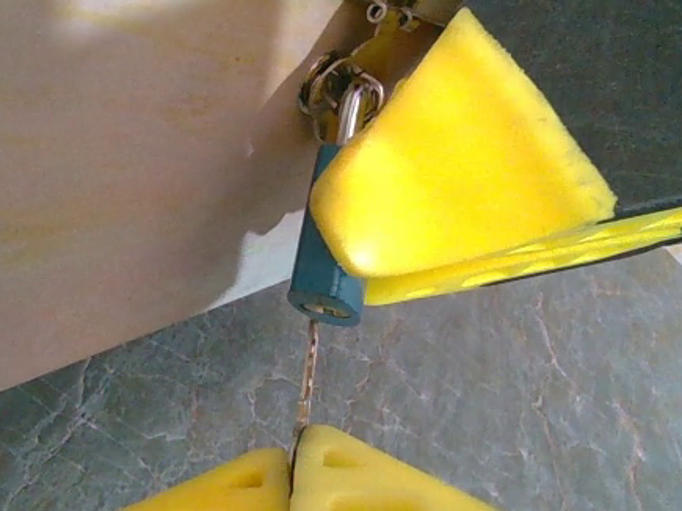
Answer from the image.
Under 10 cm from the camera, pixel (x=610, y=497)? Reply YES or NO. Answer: NO
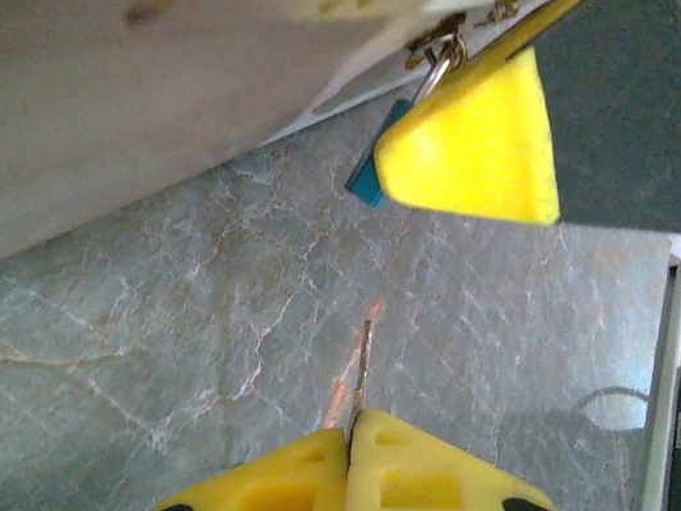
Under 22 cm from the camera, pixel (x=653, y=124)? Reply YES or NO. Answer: YES
